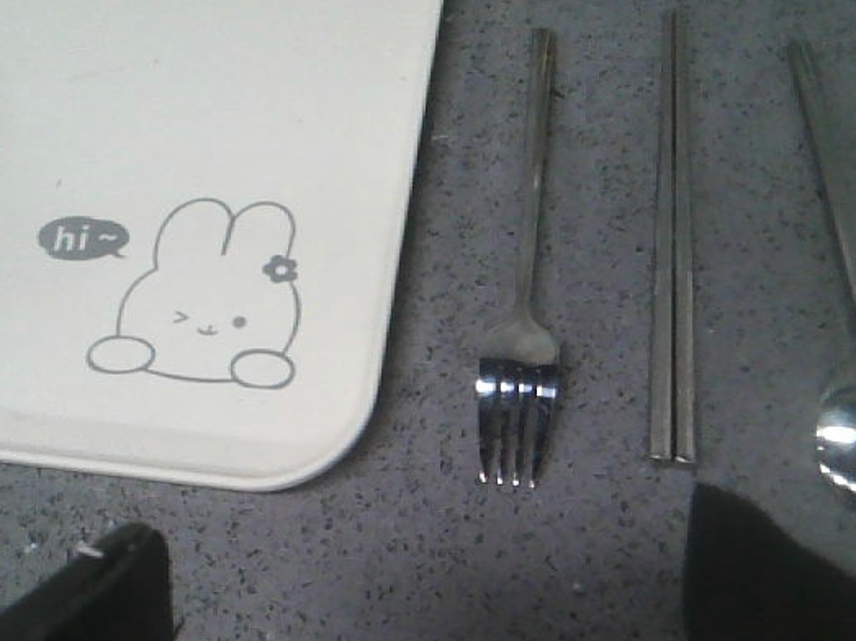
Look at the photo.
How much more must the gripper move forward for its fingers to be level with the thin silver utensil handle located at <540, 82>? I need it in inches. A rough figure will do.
9
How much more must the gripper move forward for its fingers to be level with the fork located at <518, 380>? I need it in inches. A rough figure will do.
5
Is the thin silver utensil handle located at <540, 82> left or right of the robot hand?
right
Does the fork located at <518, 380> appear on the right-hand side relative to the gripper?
yes
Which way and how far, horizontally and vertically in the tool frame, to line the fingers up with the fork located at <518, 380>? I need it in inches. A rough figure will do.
right: 1 / down: 1
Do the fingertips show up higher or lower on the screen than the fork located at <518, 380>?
lower
